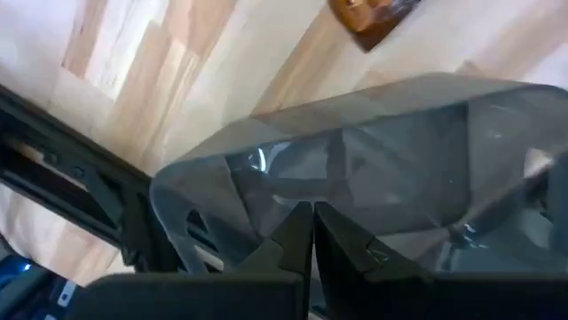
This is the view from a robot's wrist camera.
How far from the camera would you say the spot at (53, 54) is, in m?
0.206 metres

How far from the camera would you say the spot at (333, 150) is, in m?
0.210 metres

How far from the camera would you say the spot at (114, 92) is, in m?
0.214 metres

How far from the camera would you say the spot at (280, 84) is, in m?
0.197 metres

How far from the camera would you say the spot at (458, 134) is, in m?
0.199 metres

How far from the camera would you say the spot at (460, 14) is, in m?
0.166 metres

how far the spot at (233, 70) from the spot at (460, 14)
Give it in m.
0.143 metres

